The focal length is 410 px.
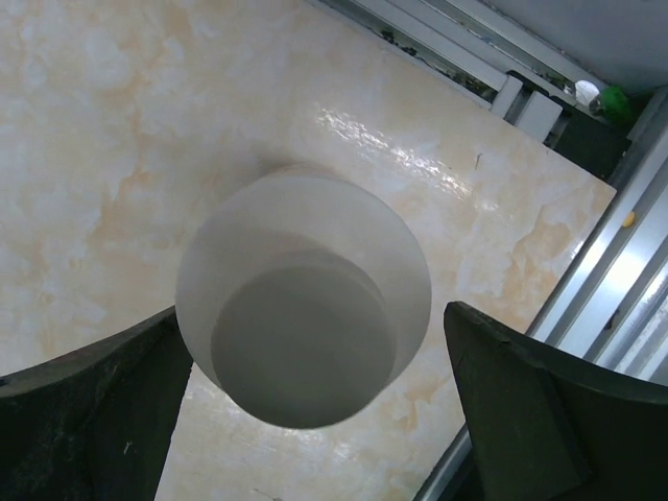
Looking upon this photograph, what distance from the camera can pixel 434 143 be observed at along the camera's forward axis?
0.744 feet

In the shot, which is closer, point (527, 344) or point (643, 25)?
point (527, 344)

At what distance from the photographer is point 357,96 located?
219mm

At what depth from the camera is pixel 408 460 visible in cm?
27.5

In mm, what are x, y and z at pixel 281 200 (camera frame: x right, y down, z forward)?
(-12, -13, 97)

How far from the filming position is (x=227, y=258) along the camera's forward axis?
0.10 metres

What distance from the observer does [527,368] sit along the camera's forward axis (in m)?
0.09

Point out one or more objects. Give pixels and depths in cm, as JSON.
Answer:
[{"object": "pale translucent cup", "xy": [303, 261], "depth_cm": 8.0}]

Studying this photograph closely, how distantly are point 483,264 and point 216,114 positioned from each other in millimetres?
175

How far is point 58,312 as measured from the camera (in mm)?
236

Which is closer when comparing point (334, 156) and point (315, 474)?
point (334, 156)

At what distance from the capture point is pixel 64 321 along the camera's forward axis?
237mm

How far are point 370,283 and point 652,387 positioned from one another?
0.184ft

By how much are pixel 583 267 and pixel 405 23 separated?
179 millimetres

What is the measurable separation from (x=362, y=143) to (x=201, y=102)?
3.47 inches

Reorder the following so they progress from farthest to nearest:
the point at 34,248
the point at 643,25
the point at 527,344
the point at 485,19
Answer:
the point at 485,19 > the point at 34,248 > the point at 643,25 > the point at 527,344

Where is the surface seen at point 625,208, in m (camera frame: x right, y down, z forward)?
(0.173, -0.027, 0.240)

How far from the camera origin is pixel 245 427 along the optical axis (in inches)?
10.27
